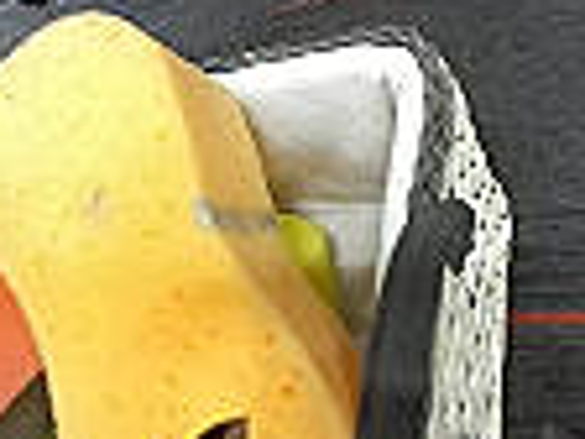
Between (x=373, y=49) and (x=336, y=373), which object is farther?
(x=373, y=49)

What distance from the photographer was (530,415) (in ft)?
0.853

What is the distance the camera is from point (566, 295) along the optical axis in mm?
270

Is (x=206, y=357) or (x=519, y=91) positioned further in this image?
(x=519, y=91)

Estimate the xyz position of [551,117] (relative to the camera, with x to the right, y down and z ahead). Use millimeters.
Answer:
(181, -71, 309)

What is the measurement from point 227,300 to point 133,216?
48 mm

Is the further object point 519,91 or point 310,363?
point 519,91

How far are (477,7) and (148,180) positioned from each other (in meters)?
0.323

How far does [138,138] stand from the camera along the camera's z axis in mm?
175

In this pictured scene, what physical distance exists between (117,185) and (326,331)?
0.096 m

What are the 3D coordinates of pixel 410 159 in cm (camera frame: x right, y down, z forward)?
(4.2, -2.1, 16.2)

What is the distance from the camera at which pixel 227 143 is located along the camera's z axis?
0.196 m

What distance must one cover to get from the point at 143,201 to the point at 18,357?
154mm

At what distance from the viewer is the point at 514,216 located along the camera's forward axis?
30.2cm

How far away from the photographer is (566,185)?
0.952 ft

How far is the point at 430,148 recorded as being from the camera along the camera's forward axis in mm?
165

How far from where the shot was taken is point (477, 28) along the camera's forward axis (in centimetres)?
36.0

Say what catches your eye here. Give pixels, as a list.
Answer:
- basket [467, 290]
